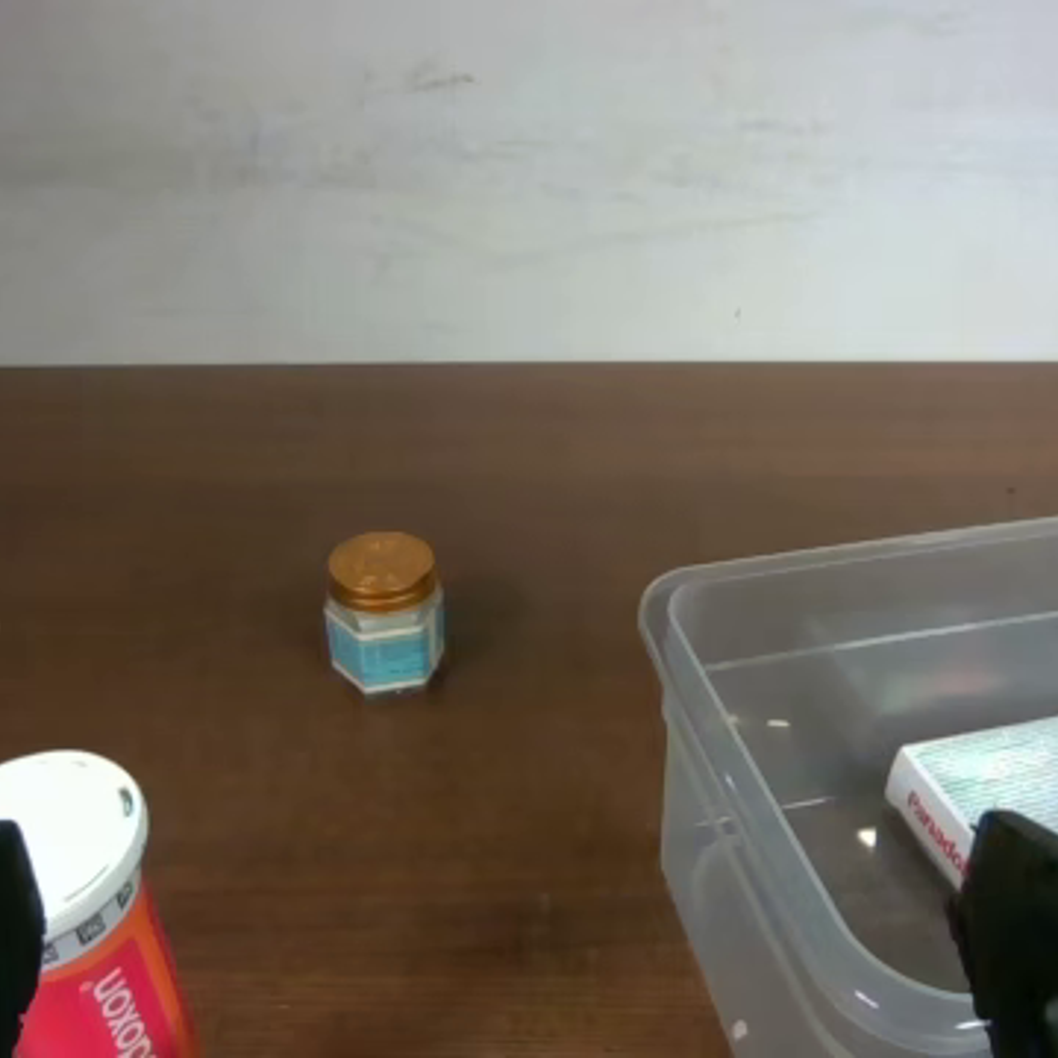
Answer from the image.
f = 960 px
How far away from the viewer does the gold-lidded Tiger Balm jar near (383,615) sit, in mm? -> Around 340 millimeters.
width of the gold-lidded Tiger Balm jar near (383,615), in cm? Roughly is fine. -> It's about 4 centimeters across.
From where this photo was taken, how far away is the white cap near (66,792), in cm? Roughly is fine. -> Somewhere near 16 centimeters.
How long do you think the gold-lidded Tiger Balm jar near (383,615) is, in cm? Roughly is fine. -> 6 centimeters, roughly.
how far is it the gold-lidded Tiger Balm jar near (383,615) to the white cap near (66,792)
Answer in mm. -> I'd say 181 millimeters.
